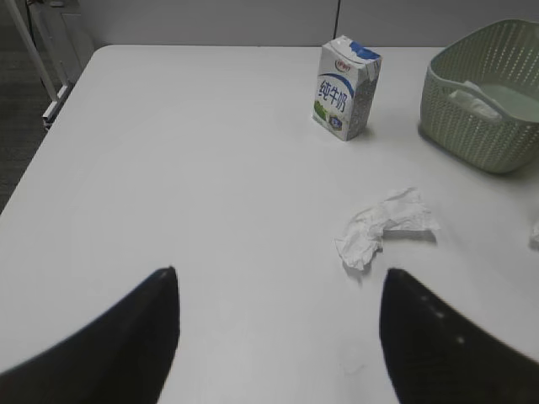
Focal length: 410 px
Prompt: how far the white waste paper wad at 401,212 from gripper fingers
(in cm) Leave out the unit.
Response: 33.5

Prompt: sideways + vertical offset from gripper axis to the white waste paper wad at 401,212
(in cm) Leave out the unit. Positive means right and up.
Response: [13.0, -9.9]

